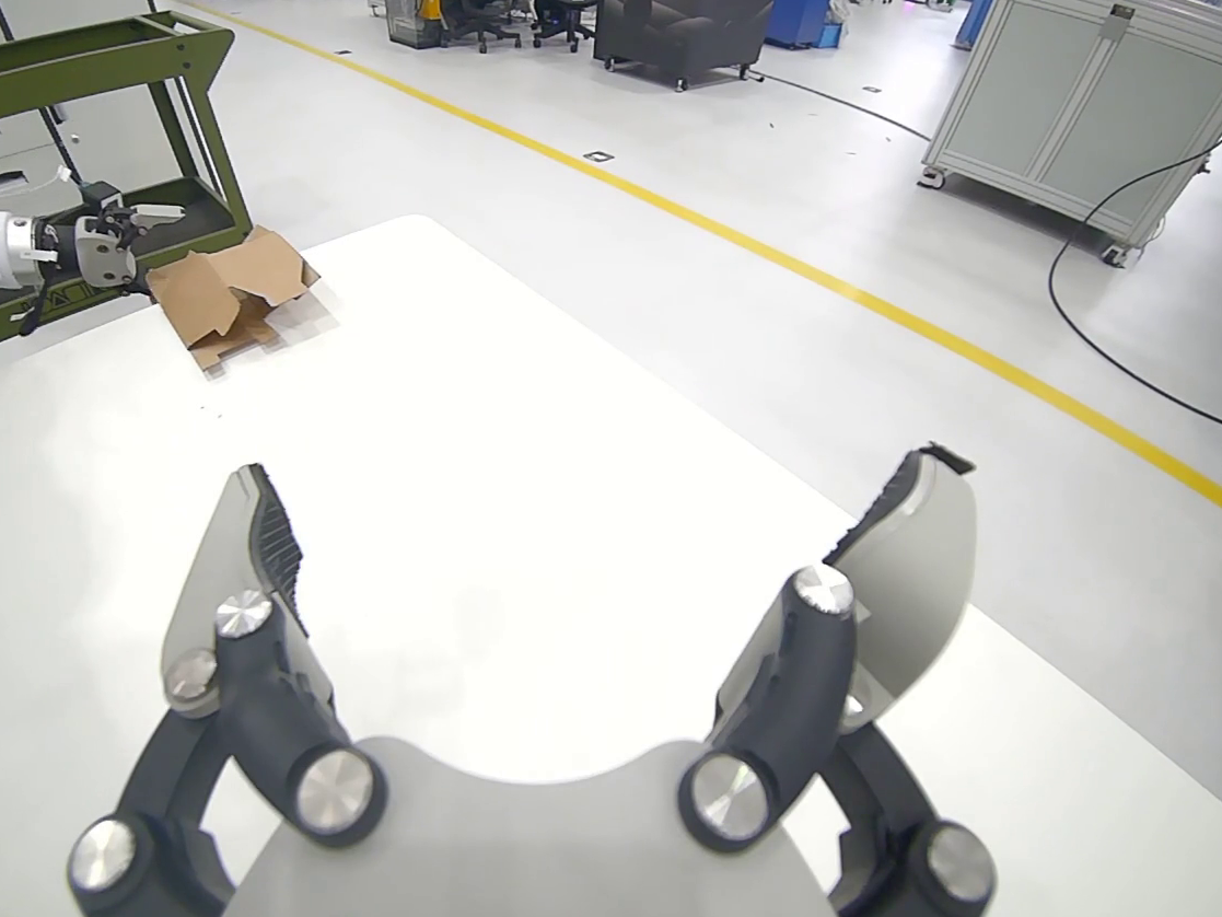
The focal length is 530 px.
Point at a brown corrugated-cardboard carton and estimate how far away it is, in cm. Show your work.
Location: (219, 297)
Edges: (170, 323), (305, 262)
Span in the image = √((305 − 170)² + (323 − 262)²) = 148 px
Actual span ≈ 14.5 cm
Depth = focal length × actual span ÷ span in the image = 530 × 14.5 ÷ 148 = 51.9 cm
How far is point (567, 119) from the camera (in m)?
2.78
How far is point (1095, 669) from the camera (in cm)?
91.2
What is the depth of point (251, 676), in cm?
7.6
